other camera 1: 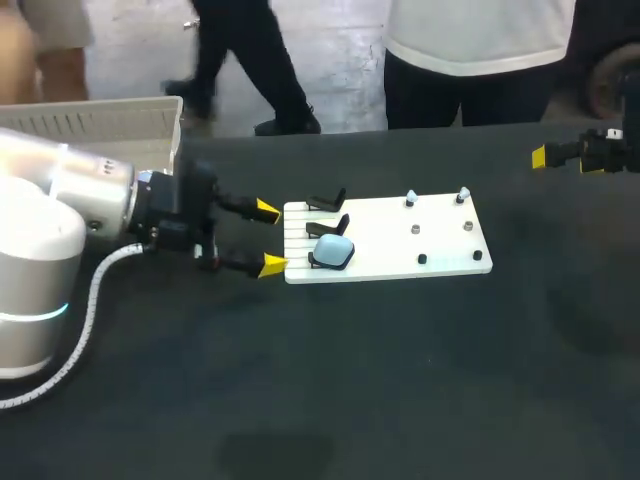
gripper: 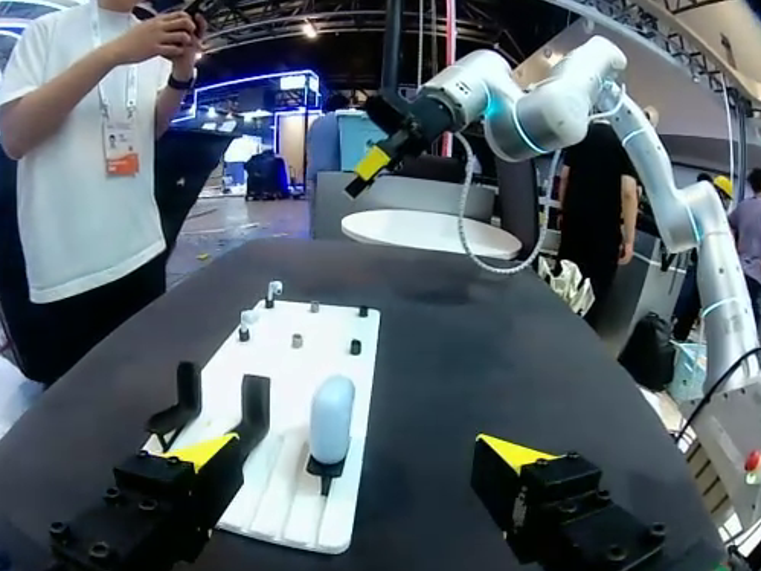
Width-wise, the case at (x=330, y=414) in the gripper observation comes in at 23 millimeters.
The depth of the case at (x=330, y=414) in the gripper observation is 166 millimeters.
